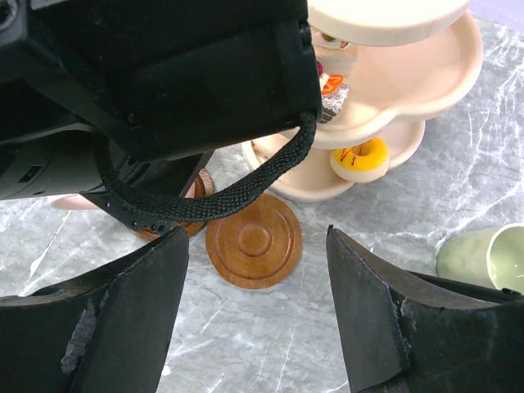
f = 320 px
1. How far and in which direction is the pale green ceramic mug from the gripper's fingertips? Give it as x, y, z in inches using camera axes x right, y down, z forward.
(8.5, 1.7, 6.3)
